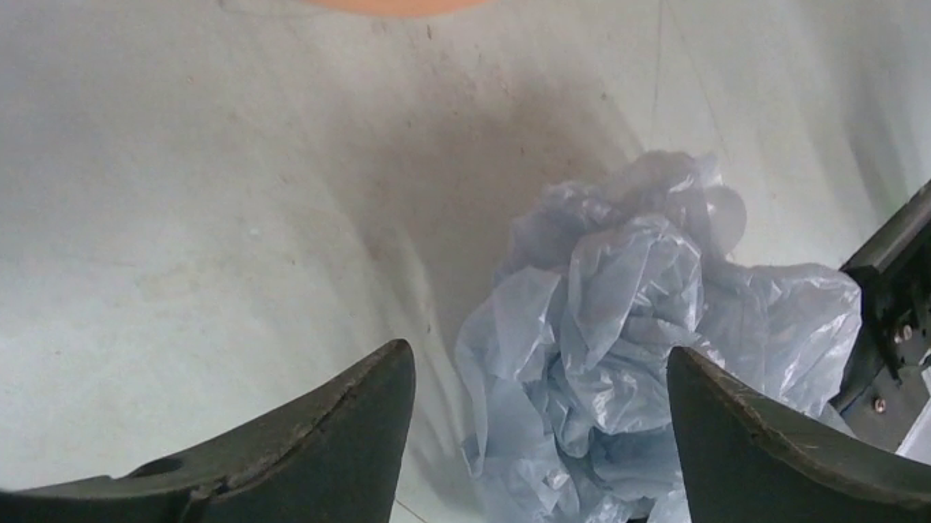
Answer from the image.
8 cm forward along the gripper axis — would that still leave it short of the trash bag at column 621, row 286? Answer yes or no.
no
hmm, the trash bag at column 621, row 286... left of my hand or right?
right
